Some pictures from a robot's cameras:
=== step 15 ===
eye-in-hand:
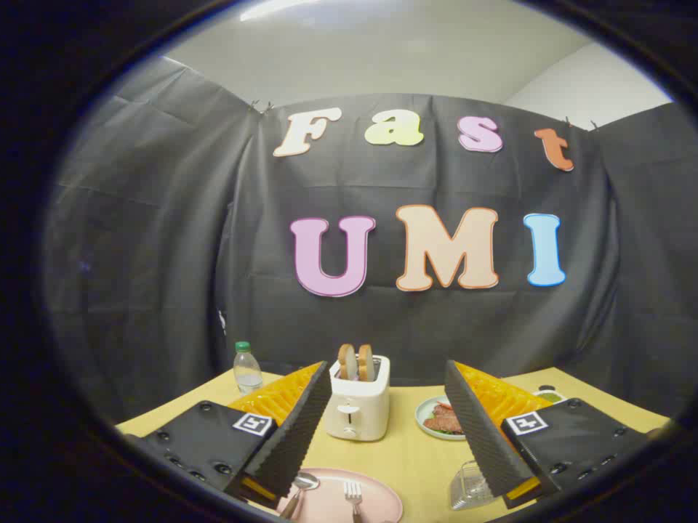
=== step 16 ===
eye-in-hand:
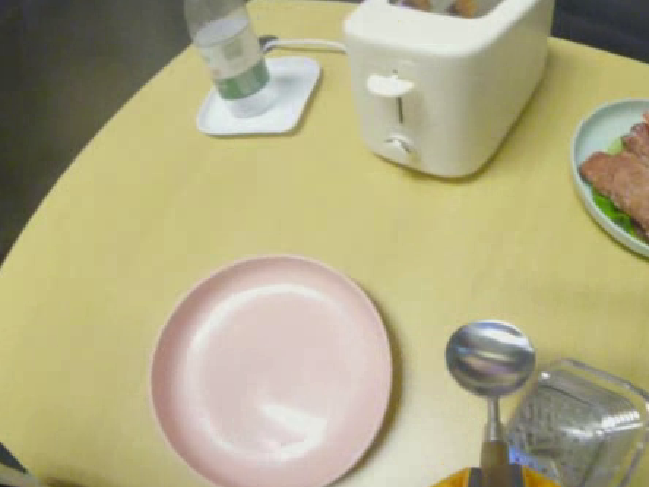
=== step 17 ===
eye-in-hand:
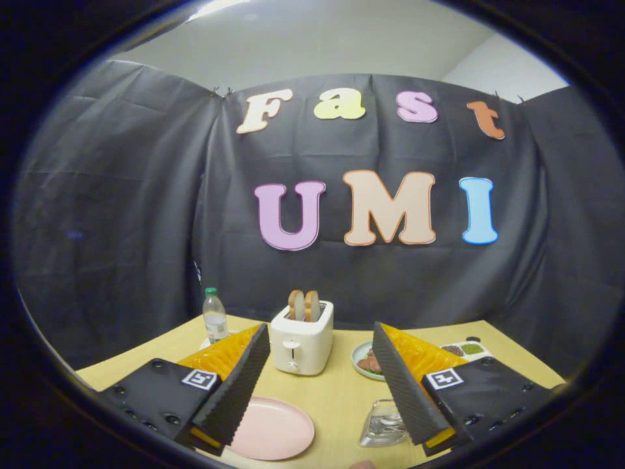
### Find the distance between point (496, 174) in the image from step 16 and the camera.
about 44.5 cm

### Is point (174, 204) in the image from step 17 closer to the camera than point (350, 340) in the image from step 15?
no

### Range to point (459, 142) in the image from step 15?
about 79.7 cm

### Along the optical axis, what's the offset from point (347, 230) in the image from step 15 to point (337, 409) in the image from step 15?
about -49.0 cm

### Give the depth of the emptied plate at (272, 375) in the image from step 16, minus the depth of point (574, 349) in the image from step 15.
-16.8 cm

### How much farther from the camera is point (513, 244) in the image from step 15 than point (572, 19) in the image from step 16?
13.1 cm

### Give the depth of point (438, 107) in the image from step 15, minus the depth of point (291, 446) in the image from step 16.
48.9 cm

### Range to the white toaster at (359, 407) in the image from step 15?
about 36.6 cm

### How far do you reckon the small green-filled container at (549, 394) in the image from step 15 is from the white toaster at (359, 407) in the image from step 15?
about 53.4 cm

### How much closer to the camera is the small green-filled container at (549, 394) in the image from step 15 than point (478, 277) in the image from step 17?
28.4 cm

